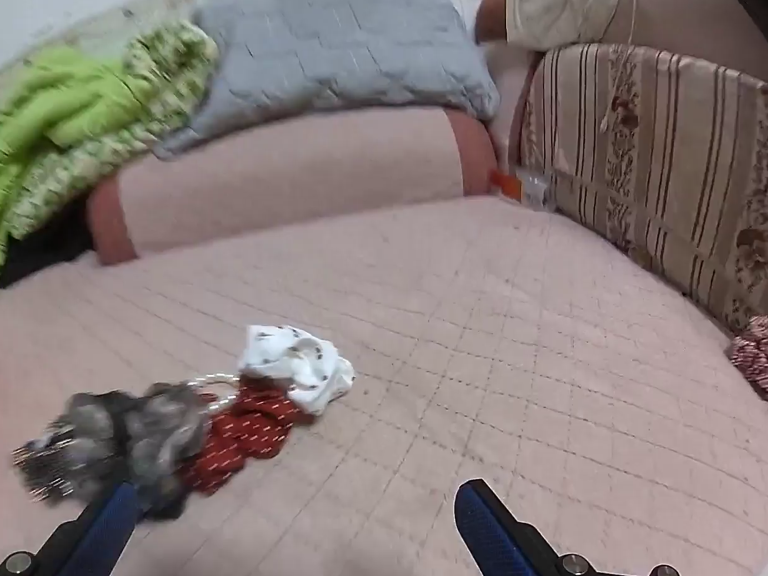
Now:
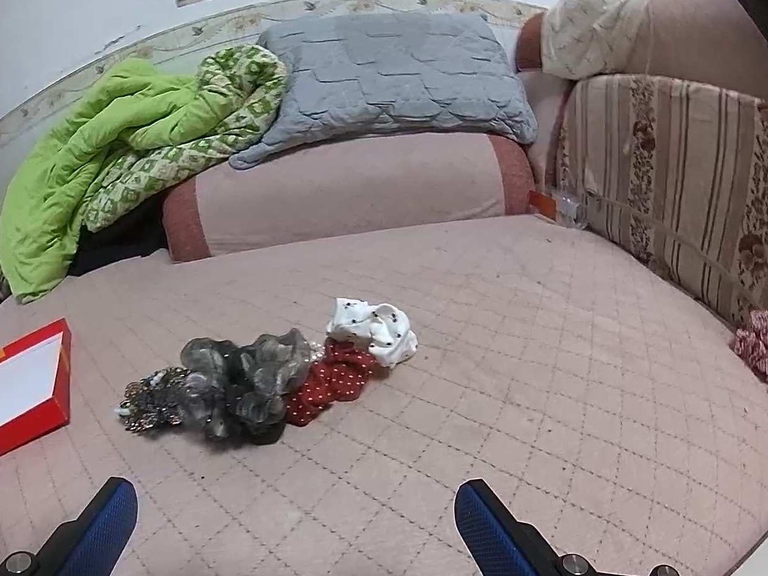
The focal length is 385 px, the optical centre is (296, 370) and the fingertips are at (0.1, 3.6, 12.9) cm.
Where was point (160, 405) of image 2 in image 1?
[49, 473]
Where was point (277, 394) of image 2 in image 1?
[166, 473]
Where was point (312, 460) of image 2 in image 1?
[220, 545]
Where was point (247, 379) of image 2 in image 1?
[132, 451]
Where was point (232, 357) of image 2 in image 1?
[118, 417]
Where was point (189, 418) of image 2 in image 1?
[80, 490]
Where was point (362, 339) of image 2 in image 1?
[280, 381]
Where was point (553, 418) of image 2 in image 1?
[527, 476]
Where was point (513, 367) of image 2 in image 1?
[477, 402]
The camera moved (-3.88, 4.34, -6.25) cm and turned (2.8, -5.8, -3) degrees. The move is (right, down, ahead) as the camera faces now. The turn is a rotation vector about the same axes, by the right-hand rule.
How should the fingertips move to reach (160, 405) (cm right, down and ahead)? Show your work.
Same point in image 1: (49, 473)
Lens distortion: too large to triangulate
Depth ≈ 27.5 cm
Right of the camera ≈ -10.2 cm
Down from the camera ≈ 2.6 cm
From the fingertips = (right, down, depth) - fingertips = (-10.2, 2.6, 27.5) - (0.1, 3.6, 12.9) = (-10.3, -1.0, 14.6) cm
If I closed now, would that point be between the fingertips? no
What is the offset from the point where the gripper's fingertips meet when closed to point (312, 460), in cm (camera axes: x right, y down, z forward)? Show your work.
Same point in image 1: (220, 545)
Lens distortion: too large to triangulate
Depth ≈ 24.9 cm
Right of the camera ≈ 1.0 cm
Down from the camera ≈ 6.0 cm
From the fingertips = (right, down, depth) - fingertips = (1.0, 6.0, 24.9) - (0.1, 3.6, 12.9) = (0.9, 2.4, 12.0) cm
If I closed now, would that point be between the fingertips? no
